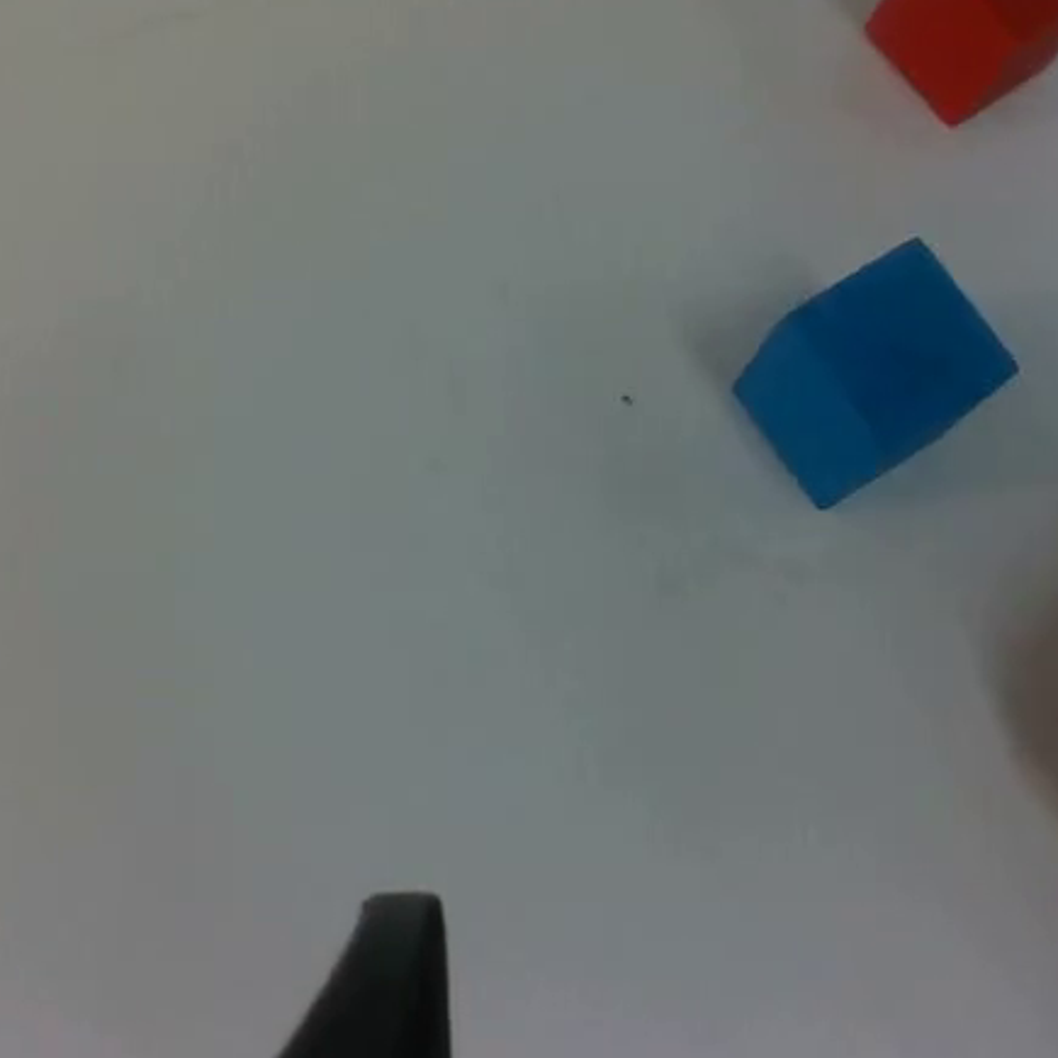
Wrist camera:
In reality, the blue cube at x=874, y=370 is 0.069 meters wide.
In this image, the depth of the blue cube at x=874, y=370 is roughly 0.418 meters.
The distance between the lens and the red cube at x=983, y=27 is 0.481 meters.
